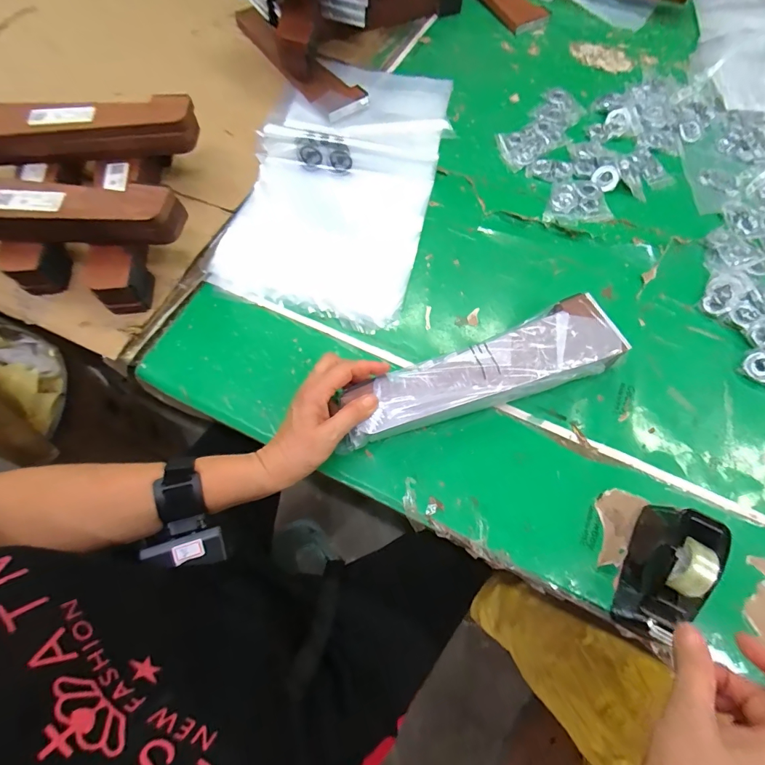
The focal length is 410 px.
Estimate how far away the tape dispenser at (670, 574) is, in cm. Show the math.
Edge pixels: (692, 509), (646, 637)
Actual size: about 12.0 cm
Size in pixels = sqrt((692 - 646)^2 + (637 - 509)^2) = 136 px
Distance from the camera = focal length * actual size / size in pixels = 410 * 12.0 / 136 = 36.2 cm
